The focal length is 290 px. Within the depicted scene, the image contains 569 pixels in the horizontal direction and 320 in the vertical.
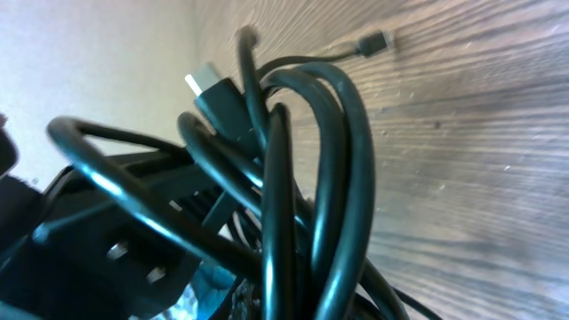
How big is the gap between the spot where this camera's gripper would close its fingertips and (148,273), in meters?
0.066

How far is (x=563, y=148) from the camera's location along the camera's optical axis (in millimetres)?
139

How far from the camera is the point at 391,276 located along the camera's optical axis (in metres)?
0.247

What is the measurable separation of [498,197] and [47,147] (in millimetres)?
925

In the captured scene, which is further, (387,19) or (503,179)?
(387,19)

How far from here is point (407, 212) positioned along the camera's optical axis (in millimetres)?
227

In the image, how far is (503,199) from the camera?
164mm

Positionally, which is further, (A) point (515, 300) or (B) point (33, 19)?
(B) point (33, 19)

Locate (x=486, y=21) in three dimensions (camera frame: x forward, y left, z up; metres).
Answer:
(0.164, -0.117, 0.078)

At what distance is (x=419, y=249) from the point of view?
219mm

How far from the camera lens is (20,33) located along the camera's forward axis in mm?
705

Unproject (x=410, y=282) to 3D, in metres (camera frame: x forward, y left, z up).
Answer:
(0.230, -0.103, -0.099)

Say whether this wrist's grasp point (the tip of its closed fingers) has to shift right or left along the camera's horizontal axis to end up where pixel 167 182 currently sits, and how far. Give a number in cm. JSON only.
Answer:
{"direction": "left", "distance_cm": 4.4}

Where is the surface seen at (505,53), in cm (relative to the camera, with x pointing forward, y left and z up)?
(15.7, -12.3, 5.8)

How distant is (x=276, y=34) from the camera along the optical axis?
0.400 m

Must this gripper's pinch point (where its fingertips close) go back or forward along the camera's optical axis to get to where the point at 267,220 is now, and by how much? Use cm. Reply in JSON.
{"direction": "back", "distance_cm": 2.8}

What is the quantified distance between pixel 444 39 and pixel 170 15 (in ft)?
2.857

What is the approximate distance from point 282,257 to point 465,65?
0.179m

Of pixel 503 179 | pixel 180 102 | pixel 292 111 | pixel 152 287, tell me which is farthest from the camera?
pixel 180 102

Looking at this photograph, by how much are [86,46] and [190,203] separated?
0.846 meters

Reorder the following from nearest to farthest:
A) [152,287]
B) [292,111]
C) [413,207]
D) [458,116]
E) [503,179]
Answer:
[152,287], [503,179], [458,116], [413,207], [292,111]

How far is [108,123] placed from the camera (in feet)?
2.604

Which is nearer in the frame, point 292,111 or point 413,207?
point 413,207

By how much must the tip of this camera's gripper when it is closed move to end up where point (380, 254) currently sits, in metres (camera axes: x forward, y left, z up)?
(0.161, -0.088, -0.051)

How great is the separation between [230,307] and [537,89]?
0.178 meters

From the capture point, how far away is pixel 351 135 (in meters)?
0.076

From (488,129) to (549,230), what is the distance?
6.0 centimetres
